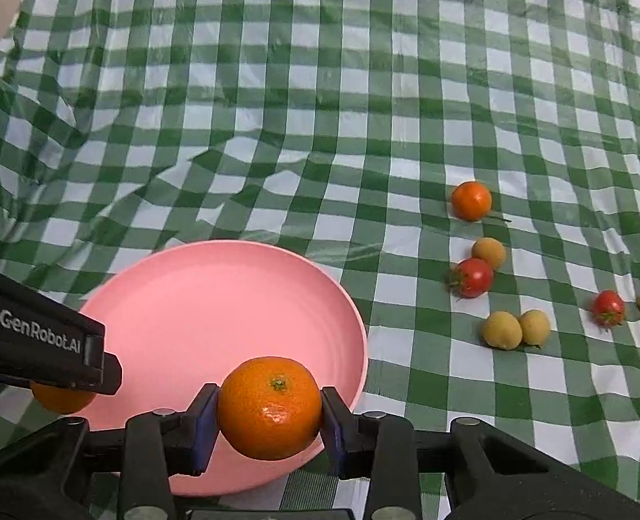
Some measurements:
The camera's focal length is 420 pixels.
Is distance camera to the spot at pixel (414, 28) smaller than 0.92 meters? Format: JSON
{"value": true}
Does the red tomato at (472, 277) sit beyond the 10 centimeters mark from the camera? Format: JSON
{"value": true}
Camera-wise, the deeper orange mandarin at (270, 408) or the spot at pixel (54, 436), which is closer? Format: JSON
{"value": "spot at pixel (54, 436)"}
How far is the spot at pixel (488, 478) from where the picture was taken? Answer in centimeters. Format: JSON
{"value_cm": 6.5}
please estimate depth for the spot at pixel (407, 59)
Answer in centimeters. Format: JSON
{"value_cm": 46.4}
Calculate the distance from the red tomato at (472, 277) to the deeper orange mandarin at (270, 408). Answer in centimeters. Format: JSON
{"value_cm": 23.7}
